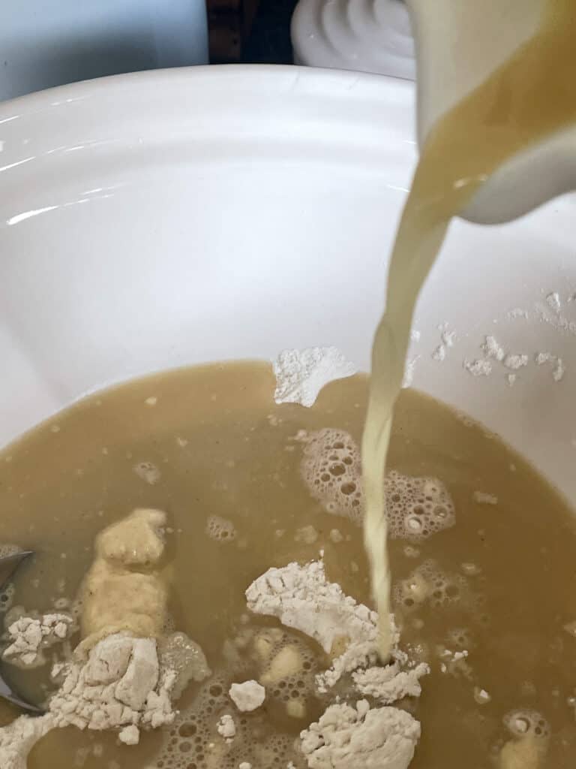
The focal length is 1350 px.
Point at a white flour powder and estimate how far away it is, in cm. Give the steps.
Location: (312, 605)
Edges: (255, 580), (375, 633)
Size in the image = √((375 - 255)² + (633 - 580)²) = 131 px
Physical size ≈ 4.1 cm
Depth = focal length · physical size / size in the image = 1350 · 4.1 / 131 = 42.3 cm
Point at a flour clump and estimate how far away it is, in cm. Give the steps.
Location: (308, 373)
Edges: (276, 386), (346, 359)
Size in the image = √((346 - 276)² + (386 - 359)²) = 75 px
Physical size ≈ 2.7 cm
Depth = focal length · physical size / size in the image = 1350 · 2.7 / 75 = 48.6 cm
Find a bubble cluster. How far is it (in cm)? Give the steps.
Location: (348, 493)
Edges: (297, 438), (452, 524)
Size in the image = √((452 - 297)² + (524 - 438)²) = 177 px
Physical size ≈ 6.1 cm
Depth = focal length · physical size / size in the image = 1350 · 6.1 / 177 = 46.5 cm
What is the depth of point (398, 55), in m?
0.466
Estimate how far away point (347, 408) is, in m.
0.482
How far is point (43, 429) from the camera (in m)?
0.474
